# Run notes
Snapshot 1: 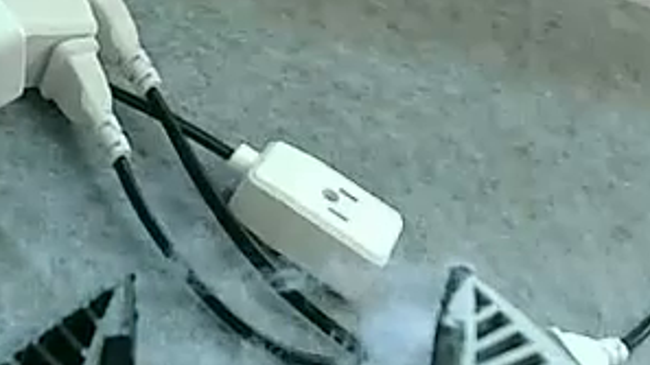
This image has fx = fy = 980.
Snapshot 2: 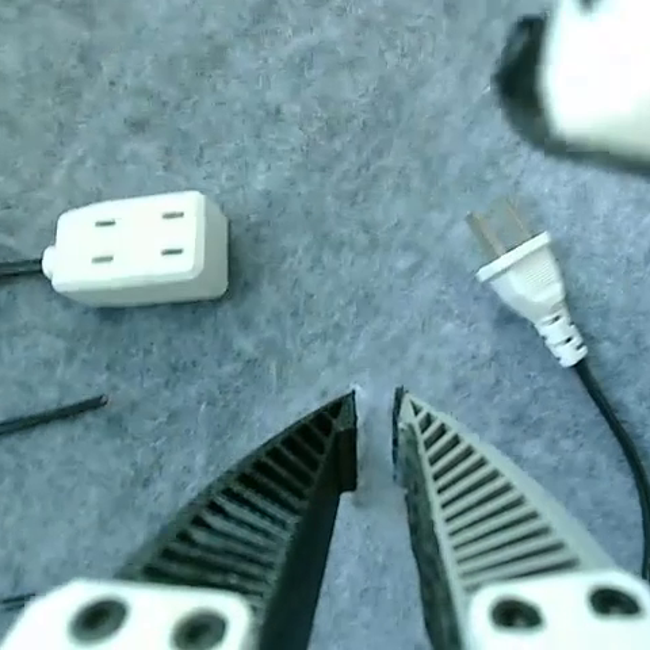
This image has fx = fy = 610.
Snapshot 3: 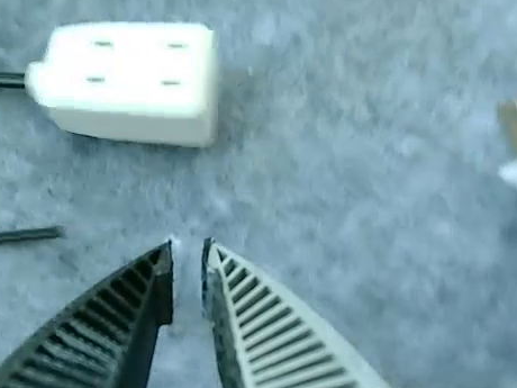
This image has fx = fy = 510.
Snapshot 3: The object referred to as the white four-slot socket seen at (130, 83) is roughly 2.3 inches long.
